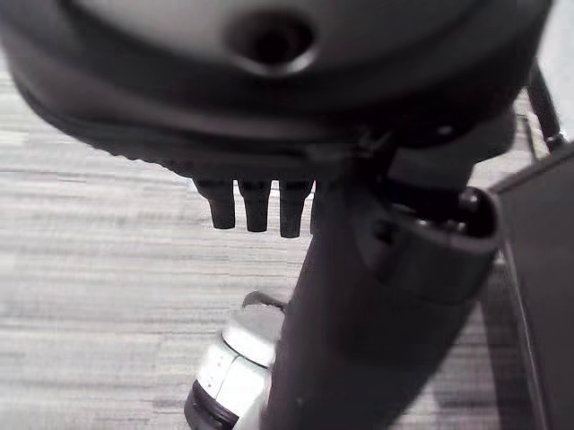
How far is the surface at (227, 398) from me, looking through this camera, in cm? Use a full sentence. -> From where the picture was taken, the surface at (227, 398) is about 24.9 cm away.
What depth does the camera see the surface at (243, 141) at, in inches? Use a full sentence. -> The camera sees the surface at (243, 141) at a depth of 2.0 in.
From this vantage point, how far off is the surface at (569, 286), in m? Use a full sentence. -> From the viewpoint of this photo, the surface at (569, 286) is 0.318 m away.
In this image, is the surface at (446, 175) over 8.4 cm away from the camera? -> No.
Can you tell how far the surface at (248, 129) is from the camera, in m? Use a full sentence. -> The distance from the camera to the surface at (248, 129) is 0.048 m.
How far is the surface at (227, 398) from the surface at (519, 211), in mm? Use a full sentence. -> A straight line from the surface at (227, 398) to the surface at (519, 211) would be 451 mm long.
